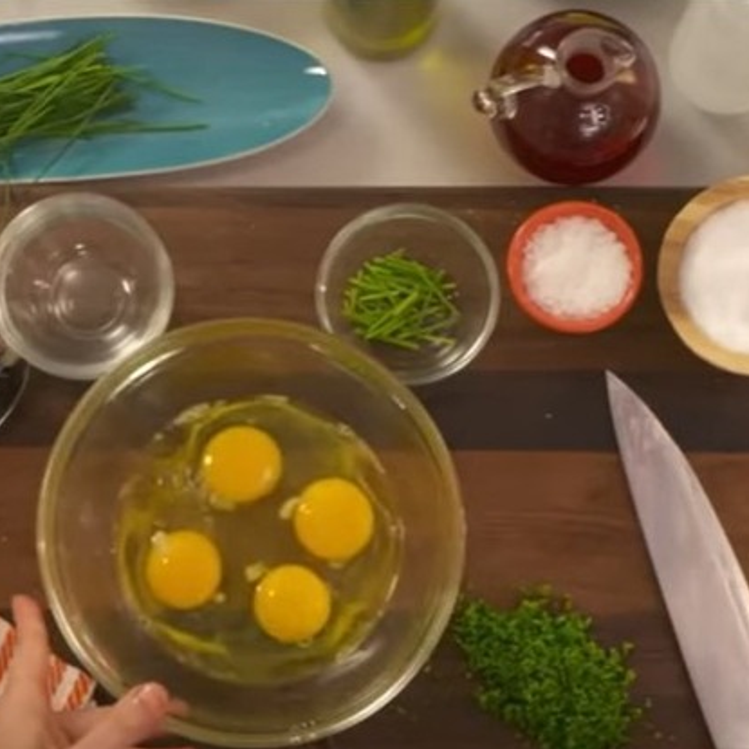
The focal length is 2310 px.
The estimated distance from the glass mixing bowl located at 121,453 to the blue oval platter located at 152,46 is 0.22 metres.
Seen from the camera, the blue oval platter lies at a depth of 1.23 metres.
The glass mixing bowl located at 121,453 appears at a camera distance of 1.19 metres.
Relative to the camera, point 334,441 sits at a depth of 1.20 metres.
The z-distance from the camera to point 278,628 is 1.18 metres.
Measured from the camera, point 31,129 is 1.21 metres away.
